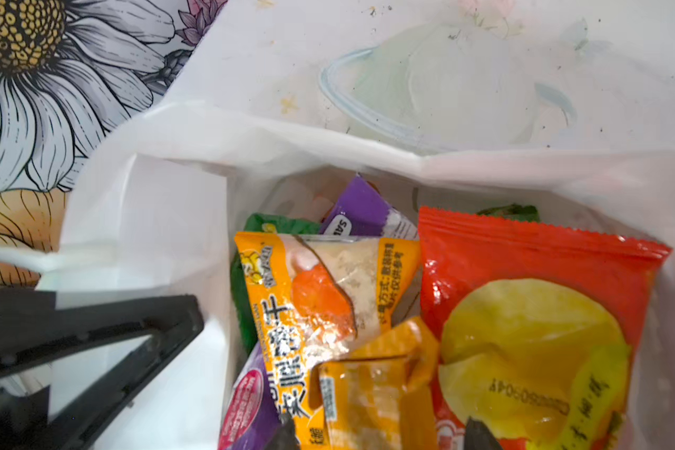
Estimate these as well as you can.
The distance between the lens and the small gold packet near (378, 414) is 4 inches.
The distance between the lens and the long yellow-orange packet near (322, 289) is 5 inches.
The distance between the lens and the snacks near (431, 343) is 4 inches.
The distance between the lens and the paper bag near (147, 233) is 5 inches.
The distance between the lens and the red packet near (536, 266) is 4 inches.
The distance between the lens and the purple pouch near (243, 431) is 5 inches.
Per the wrist feed, pointing the jaws at the red packet near (536, 266) needs a move up.
With respect to the gripper tips, the lateral displacement of the purple pouch near (243, 431) is 2 inches to the left.
